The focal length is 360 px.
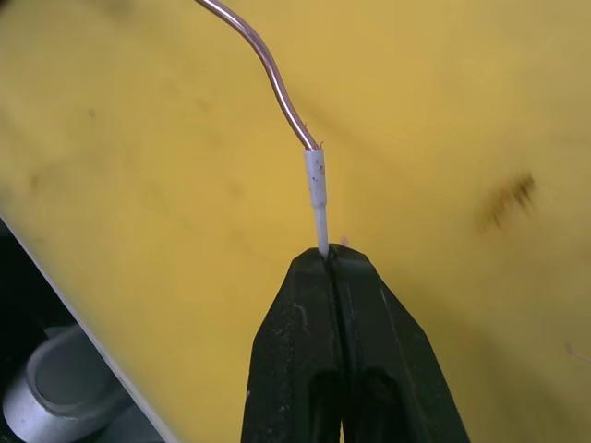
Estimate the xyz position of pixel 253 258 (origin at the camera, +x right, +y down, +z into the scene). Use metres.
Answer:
(-0.016, 0.015, 0.143)

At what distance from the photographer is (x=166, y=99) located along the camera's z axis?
0.535 feet

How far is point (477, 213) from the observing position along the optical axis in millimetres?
134

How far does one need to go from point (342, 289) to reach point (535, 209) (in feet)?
0.323

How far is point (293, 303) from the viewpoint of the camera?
0.231 feet

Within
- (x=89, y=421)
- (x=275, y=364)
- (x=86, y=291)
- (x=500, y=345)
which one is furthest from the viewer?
(x=89, y=421)

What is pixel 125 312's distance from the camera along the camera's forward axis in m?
0.150

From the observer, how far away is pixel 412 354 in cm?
6.2

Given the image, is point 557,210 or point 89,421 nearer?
point 557,210

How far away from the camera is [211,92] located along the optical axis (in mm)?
159

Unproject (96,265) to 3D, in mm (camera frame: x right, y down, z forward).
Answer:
(-86, 19, 156)

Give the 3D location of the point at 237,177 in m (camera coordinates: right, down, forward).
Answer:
(-0.024, -0.018, 0.151)

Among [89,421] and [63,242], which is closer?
[63,242]

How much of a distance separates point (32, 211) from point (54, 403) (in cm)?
20.0

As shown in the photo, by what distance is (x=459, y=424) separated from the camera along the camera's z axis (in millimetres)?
55

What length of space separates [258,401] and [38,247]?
0.508 feet

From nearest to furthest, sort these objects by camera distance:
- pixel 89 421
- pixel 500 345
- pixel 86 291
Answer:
pixel 500 345 < pixel 86 291 < pixel 89 421

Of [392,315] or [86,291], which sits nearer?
[392,315]

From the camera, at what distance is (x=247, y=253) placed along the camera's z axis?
144mm

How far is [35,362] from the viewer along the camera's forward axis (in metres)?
0.283

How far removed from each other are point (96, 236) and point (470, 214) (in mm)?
156

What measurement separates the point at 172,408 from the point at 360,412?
0.351 ft
